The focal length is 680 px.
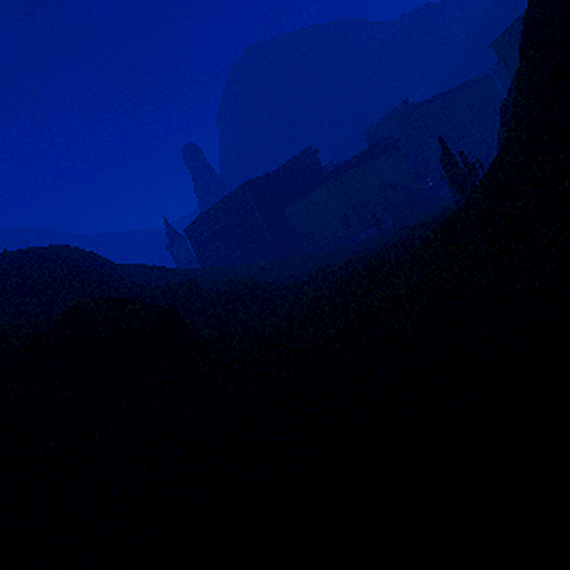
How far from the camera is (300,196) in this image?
7279cm

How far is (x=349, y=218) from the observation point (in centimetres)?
6927

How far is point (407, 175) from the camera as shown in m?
73.8

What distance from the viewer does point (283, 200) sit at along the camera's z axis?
257ft

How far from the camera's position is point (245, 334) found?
2216cm

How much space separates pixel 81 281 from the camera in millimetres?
37988

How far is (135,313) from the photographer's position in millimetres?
18540

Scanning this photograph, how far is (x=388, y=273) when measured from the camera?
21.0m
